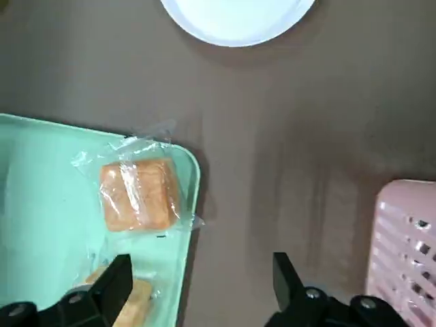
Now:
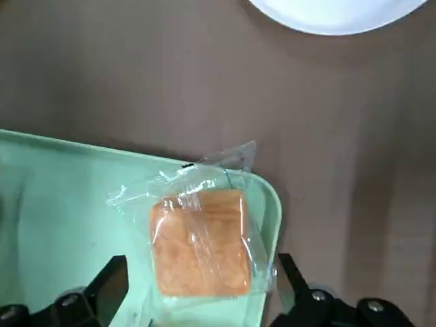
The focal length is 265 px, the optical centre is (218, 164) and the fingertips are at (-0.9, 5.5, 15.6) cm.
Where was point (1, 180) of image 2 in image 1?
out of view
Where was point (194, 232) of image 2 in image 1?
[129, 183]
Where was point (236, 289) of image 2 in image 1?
[159, 224]
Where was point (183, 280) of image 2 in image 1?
[123, 219]
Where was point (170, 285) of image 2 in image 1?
[114, 223]
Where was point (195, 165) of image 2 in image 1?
[134, 137]
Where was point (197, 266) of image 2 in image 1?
[132, 208]
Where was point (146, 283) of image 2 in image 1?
[103, 229]
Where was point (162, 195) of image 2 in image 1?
[109, 159]
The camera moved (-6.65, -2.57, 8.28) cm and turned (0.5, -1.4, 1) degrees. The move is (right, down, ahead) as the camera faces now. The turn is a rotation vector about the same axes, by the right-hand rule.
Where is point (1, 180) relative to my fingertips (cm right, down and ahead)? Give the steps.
Match in image 1: out of view, so can't triangulate
Depth by eye ~ 25.6 cm
Right of the camera ~ -21.3 cm
Down from the camera ~ 1.5 cm
Offset = (right, down, depth) - fingertips = (-21.3, 1.5, 25.6) - (-0.9, 5.5, 15.6) = (-20.4, -4.0, 10.0) cm
Between the fingers? no
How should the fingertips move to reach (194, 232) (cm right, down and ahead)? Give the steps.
Match in image 1: (129, 183)
Lens distortion: small
With the camera's turn undone = (129, 183) rotated by (-0.5, 1.4, -1) degrees = (136, 187)
Disparity in x = 136 - 194 = -58 px
Pixels from centre = 136 - 218 = -82 px
Depth = (focal length * move right - pixels from centre * move ahead) / disparity = (265 * (-6.65) - (-82) * 8.28) / (-58) = (-1762.25 - (-678.96)) / (-58) = -1083.29 / (-58) = 18.7 cm
Right of the camera = (x - centre x) * depth / focal length = (194 - 218) * 18.7 / 265 = -1.7 cm
Down from the camera = (y - centre y) * depth / focal length = (232 - 164) * 18.7 / 265 = 4.8 cm
Offset = (right, down, depth) - fingertips = (-1.7, 4.8, 18.7) - (-0.9, 5.5, 15.6) = (-0.8, -0.7, 3.1) cm
Between the fingers? no
